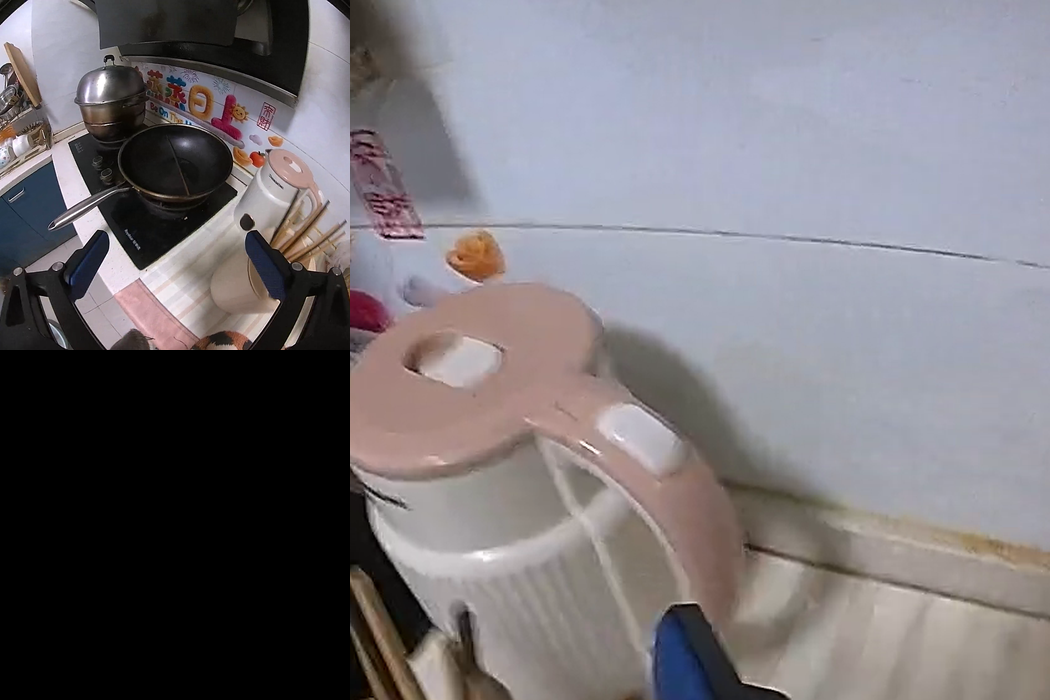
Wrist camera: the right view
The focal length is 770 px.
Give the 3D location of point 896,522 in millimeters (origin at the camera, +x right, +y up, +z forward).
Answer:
(124, -101, 452)

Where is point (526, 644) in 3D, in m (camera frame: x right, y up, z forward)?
(-0.080, -0.142, 0.343)

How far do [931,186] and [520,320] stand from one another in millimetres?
192

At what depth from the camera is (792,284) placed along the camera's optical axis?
1.233ft

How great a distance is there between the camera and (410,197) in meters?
0.440

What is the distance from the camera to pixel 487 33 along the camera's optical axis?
34.0cm

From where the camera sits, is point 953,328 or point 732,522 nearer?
point 732,522

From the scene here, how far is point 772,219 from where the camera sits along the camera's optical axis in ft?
1.167

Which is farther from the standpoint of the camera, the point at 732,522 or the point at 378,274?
the point at 378,274

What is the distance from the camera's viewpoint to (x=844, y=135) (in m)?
0.315

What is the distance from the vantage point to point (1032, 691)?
39.5 cm

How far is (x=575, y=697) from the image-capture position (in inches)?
14.93

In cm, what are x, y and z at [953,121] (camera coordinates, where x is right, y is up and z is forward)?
(10.7, 9.2, 29.0)

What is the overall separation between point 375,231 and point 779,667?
0.383m

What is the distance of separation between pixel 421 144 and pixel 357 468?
202 millimetres

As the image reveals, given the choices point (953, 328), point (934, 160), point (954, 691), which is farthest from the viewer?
point (954, 691)

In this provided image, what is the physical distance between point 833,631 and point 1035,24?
0.355m

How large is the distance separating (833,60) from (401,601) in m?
0.458

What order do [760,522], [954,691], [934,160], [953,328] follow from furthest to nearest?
[760,522] > [954,691] > [953,328] > [934,160]

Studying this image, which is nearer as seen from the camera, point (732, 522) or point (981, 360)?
point (732, 522)

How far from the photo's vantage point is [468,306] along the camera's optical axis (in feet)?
1.177

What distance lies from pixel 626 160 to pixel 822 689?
31.4 cm

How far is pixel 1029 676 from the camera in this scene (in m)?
0.403
